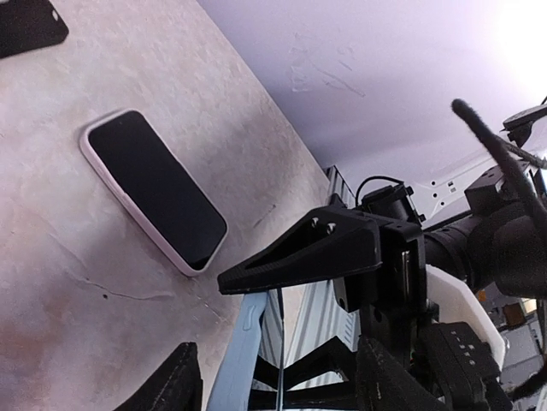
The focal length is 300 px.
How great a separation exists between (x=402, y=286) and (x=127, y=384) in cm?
17.7

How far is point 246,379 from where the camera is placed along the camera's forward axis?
88mm

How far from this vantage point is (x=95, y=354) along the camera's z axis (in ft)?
0.491

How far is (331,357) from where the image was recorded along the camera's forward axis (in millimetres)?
178

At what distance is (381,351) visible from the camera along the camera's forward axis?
80 mm

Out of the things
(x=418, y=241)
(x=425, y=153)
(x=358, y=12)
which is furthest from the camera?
(x=425, y=153)

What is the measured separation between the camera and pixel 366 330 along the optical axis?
170 mm

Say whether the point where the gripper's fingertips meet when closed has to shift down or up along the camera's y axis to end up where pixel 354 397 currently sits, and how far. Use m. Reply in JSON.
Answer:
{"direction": "down", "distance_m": 0.059}

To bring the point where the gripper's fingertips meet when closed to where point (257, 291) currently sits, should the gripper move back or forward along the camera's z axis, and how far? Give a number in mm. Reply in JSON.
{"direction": "forward", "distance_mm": 43}

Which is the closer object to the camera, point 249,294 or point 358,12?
point 249,294

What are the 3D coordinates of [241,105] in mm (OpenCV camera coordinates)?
(-51, -156, 451)

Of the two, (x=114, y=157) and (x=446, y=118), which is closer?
(x=114, y=157)

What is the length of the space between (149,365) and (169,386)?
140 millimetres

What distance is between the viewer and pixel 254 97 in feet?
1.651

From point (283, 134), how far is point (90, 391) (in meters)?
0.481

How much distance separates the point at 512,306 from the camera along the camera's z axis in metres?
2.660

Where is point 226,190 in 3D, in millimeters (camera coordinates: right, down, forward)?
(-53, -17, 333)

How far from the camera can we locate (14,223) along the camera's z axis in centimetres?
13.8

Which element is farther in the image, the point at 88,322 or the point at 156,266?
the point at 156,266

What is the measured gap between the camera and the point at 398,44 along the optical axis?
51.5 centimetres

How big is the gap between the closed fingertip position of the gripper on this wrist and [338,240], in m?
0.058

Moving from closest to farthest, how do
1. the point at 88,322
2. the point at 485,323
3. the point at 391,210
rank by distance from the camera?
the point at 485,323, the point at 88,322, the point at 391,210

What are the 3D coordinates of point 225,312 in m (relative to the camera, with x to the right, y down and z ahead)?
(-0.044, 0.094, 0.256)

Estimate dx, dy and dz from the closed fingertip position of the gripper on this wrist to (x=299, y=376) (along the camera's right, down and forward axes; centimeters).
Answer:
(1.5, 5.8, 7.8)

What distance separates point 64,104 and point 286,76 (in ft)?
1.638

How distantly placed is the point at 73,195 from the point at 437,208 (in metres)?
0.446

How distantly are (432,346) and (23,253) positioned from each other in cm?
21.7
